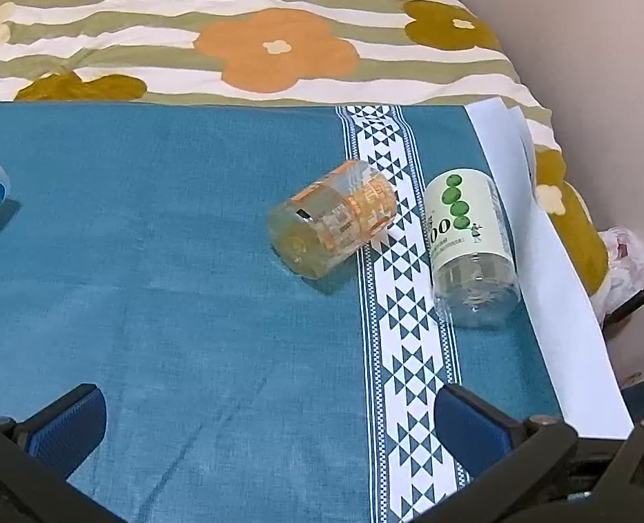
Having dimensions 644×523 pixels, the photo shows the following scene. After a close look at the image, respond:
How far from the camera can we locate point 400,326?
14.48 inches

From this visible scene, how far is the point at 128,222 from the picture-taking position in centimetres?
38.5

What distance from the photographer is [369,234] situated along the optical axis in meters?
0.37

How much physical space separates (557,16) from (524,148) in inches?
29.05

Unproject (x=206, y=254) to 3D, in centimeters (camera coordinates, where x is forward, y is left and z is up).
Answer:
(37.7, 8.6, 0.5)

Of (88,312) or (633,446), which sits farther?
(88,312)

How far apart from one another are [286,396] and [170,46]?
0.73 meters

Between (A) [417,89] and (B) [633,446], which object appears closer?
(B) [633,446]

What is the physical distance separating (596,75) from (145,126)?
853 millimetres

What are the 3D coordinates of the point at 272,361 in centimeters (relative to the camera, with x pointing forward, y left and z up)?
(33.7, 3.2, -6.7)

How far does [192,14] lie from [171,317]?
2.529 ft

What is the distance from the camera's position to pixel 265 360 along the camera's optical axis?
1.105ft

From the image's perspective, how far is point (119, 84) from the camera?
0.77 m

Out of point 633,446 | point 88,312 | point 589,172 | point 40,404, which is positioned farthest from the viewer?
point 589,172

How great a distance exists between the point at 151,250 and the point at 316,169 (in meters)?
0.16

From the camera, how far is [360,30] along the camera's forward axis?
0.93m

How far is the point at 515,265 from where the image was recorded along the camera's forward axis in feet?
1.22

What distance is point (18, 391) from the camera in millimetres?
291

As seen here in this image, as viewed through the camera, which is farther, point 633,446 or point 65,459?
point 65,459

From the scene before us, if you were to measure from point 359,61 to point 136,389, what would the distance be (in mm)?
734

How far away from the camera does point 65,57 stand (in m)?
0.80

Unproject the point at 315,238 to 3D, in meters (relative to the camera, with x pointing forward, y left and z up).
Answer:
(0.339, 0.004, 0.015)

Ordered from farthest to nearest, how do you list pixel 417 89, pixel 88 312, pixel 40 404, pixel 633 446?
pixel 417 89
pixel 88 312
pixel 40 404
pixel 633 446
